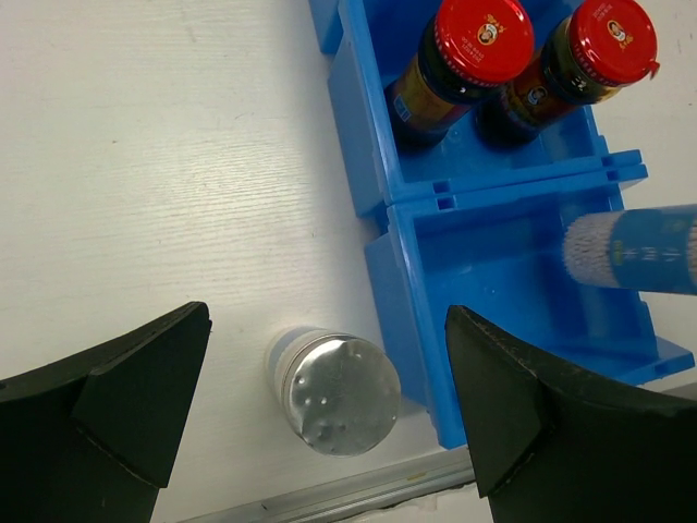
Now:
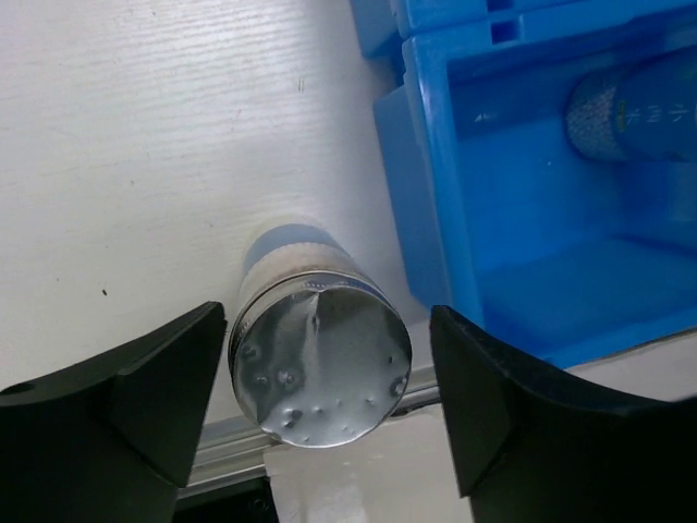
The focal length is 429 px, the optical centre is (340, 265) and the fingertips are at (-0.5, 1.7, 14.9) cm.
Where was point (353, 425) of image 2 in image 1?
[364, 440]
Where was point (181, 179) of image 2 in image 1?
[223, 295]
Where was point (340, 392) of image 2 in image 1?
[356, 414]
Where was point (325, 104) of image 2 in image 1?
[330, 246]
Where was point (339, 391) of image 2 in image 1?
[355, 413]
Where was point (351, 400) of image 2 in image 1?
[363, 420]
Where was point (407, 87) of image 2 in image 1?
[391, 233]
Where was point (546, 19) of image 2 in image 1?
[469, 197]
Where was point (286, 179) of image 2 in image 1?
[301, 298]
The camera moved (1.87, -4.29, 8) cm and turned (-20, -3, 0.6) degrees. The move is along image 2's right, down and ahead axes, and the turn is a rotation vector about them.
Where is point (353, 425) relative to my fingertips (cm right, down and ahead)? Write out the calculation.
In image 1: (364, 440)
Lens distortion: small
Without the rotation = (364, 440) rotated by (20, 3, -0.6) degrees = (385, 281)
Disparity in y = 281 - 425 = -144 px
Pixels from centre = 281 - 265 = 16 px
Depth = (focal length * move down - pixels from centre * move ahead) / disparity = (429 * (-4.29) - 16 * 8) / (-144) = (-1840.41 - 128) / (-144) = -1968.41 / (-144) = 13.7 cm
Right of the camera = (x - centre x) * depth / focal length = (353 - 340) * 13.7 / 429 = 0.4 cm
Down from the camera = (y - centre y) * depth / focal length = (425 - 265) * 13.7 / 429 = 5.1 cm
From the fingertips = (right, down, depth) - fingertips = (0.4, 5.1, 13.7) - (-0.5, 1.7, 14.9) = (0.9, 3.4, -1.2) cm
Would the fingertips close on that exact spot? maybe
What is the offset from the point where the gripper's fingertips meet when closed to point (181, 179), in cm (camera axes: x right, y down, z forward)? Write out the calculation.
In image 1: (223, 295)
Lens distortion: small
Without the rotation = (223, 295) rotated by (20, 3, -0.6) degrees = (243, 144)
Disparity in x = 243 - 181 = 62 px
Pixels from centre = 243 - 340 = -97 px
Depth = (focal length * move right - pixels from centre * move ahead) / disparity = (429 * 1.87 - (-97) * 8) / 62 = (802.23 - (-776)) / 62 = 1578.23 / 62 = 25.5 cm
Right of the camera = (x - centre x) * depth / focal length = (181 - 340) * 25.5 / 429 = -9.5 cm
Down from the camera = (y - centre y) * depth / focal length = (179 - 265) * 25.5 / 429 = -5.1 cm
From the fingertips = (right, down, depth) - fingertips = (-9.5, -5.1, 25.5) - (-0.5, 1.7, 14.9) = (-9.0, -6.8, 10.6) cm
Would the fingertips close on that exact spot? no
